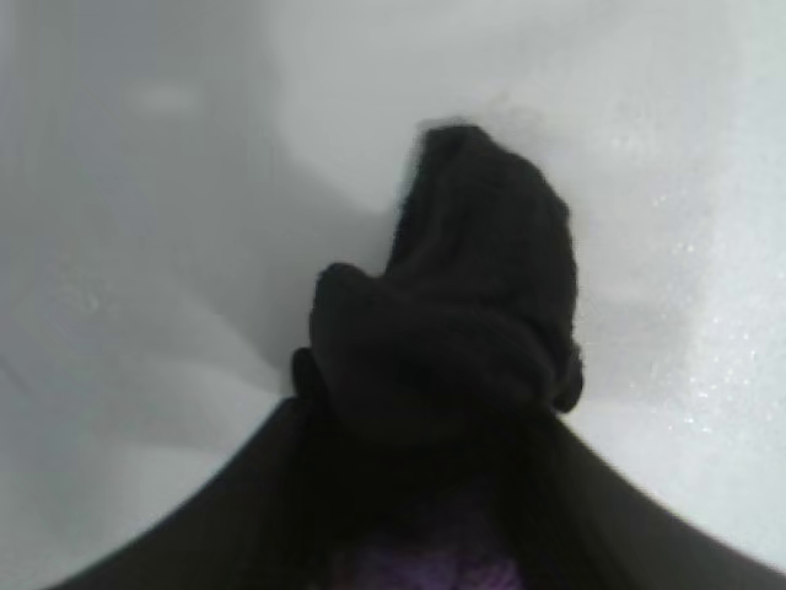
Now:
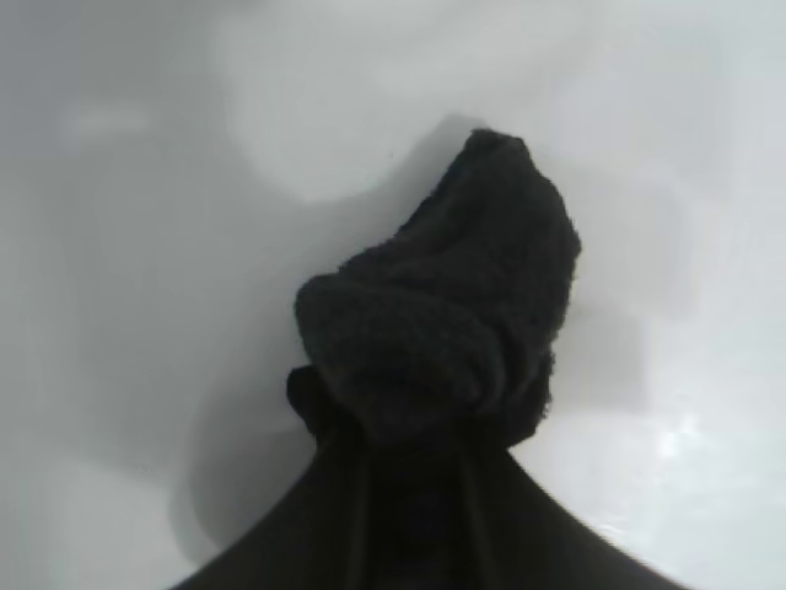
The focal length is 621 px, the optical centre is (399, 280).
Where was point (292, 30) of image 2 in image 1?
out of view
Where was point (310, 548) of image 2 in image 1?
on the gripper
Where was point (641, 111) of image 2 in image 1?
out of view
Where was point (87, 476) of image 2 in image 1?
out of view
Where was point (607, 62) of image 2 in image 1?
out of view
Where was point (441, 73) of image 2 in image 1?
out of view
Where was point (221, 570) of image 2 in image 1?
on the gripper
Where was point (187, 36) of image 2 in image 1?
out of view
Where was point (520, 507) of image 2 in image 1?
on the gripper
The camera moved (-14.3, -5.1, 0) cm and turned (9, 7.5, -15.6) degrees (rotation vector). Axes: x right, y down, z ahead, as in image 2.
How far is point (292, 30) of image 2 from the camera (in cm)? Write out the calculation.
In image 1: out of view, so can't triangulate
Depth ≈ 13.4 cm
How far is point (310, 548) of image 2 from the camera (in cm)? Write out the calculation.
In image 1: it moves with the camera, so can't triangulate
Depth ≈ 7.0 cm
